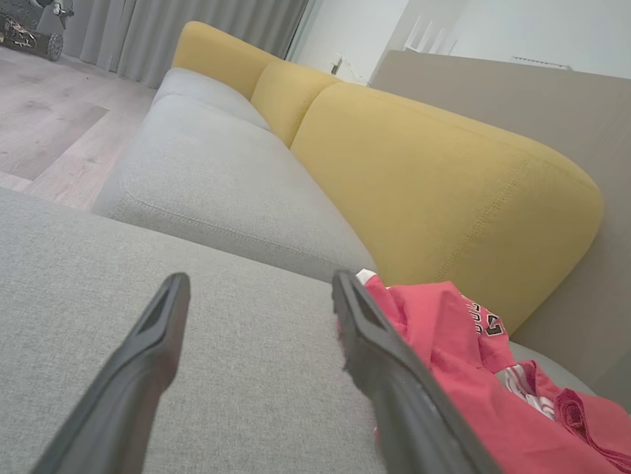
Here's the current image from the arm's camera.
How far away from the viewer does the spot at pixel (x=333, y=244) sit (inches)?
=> 28.5 inches
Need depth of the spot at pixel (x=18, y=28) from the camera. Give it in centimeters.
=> 224.7 centimeters
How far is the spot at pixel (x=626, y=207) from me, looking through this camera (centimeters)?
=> 79.2 centimeters
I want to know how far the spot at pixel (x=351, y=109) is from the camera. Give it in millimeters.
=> 1253 millimeters
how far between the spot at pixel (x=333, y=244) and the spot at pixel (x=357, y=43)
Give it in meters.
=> 1.800 meters
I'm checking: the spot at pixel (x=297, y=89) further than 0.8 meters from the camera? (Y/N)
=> Y
